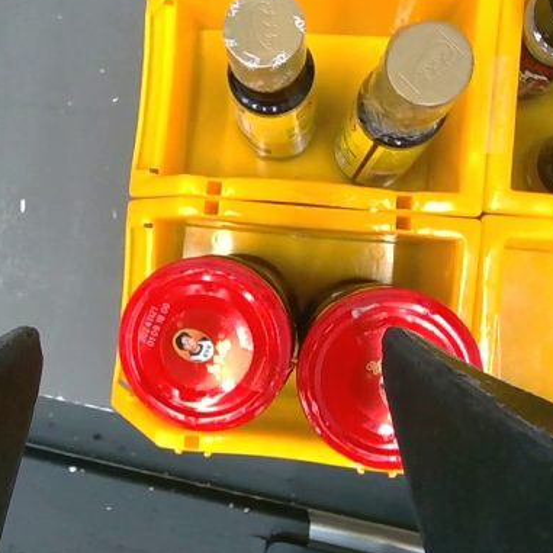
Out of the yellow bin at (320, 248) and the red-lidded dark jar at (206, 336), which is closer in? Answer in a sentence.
Of the yellow bin at (320, 248) and the red-lidded dark jar at (206, 336), the shallower in depth is the red-lidded dark jar.
